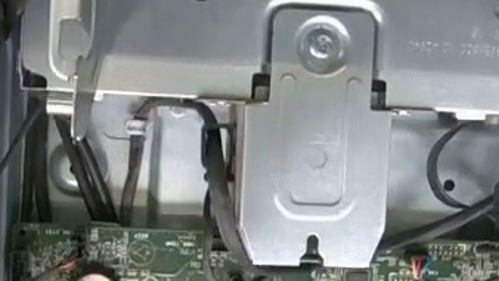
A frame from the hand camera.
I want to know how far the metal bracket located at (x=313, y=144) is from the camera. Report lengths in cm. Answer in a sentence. Measured from the camera, the metal bracket located at (x=313, y=144) is 19.4 centimetres away.
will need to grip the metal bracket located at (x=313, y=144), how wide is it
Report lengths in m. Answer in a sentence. The real width of the metal bracket located at (x=313, y=144) is roughly 0.050 metres.
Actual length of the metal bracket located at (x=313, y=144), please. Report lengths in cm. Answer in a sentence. The estimate for the length of the metal bracket located at (x=313, y=144) is 8.3 centimetres.
